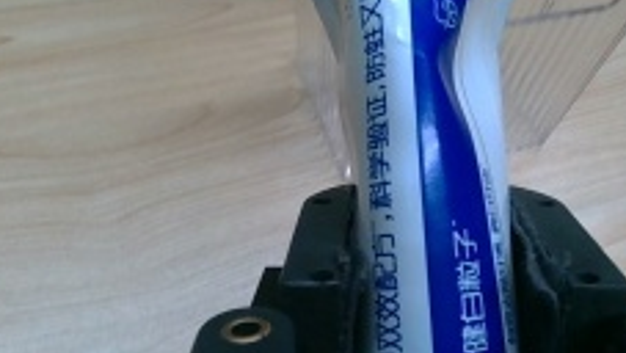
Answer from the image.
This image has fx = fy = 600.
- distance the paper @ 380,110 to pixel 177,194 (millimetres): can't see any paper
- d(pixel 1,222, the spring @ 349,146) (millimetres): no spring in this image
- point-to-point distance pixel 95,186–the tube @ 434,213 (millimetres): 188
